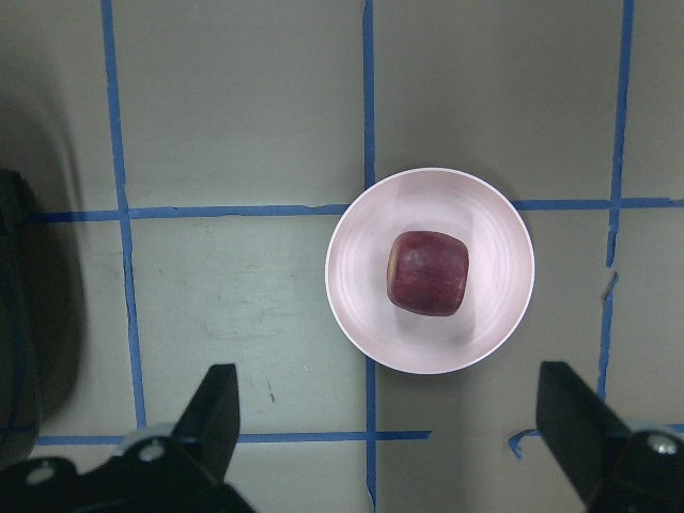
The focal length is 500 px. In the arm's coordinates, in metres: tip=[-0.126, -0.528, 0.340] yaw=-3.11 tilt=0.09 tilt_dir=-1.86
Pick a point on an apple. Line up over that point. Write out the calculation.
Apple: pixel (429, 262)
Going straight down, the gripper lands at: (361, 253)
Gap right in the image ≈ 0.054 m
Gap up in the image ≈ 0.000 m
Image right, in the arm's axes = (cos(yaw), sin(yaw)) = (cos(-3.11), sin(-3.11)) = (-1.000, -0.032)
Image up, in the arm's axes = (-sin(yaw), cos(yaw)) = (0.032, -1.000)
Move = gap right × image right + gap up × image up = 0.054 × (-1.000, -0.032) + 0.000 × (0.032, -1.000) = (-0.054, -0.002) m
New position = tip + move = (-0.126, -0.528) + (-0.054, -0.002) = (-0.180, -0.530) m
Distance to move = √((-0.054)² + (-0.002)²) = 0.054 m
Lined up before moving (within 0.02 m)? 0.054 ≥ 0.02, so no
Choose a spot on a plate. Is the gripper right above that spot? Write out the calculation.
Plate: pixel (450, 202)
Going straight down, the gripper lands at: (361, 253)
Gap right in the image ≈ 0.086 m
Gap up in the image ≈ 0.047 m
Image right, in the arm's axes = (cos(yaw), sin(yaw)) = (cos(-3.11), sin(-3.11)) = (-1.000, -0.032)
Image up, in the arm's axes = (-sin(yaw), cos(yaw)) = (0.032, -1.000)
Move = gap right × image right + gap up × image up = 0.086 × (-1.000, -0.032) + 0.047 × (0.032, -1.000) = (-0.084, -0.050) m
New position = tip + move = (-0.126, -0.528) + (-0.084, -0.050) = (-0.210, -0.578) m
Distance to move = √((-0.084)² + (-0.050)²) = 0.098 m
Lined up (within 0.02 m)? 0.098 ≥ 0.02, so no
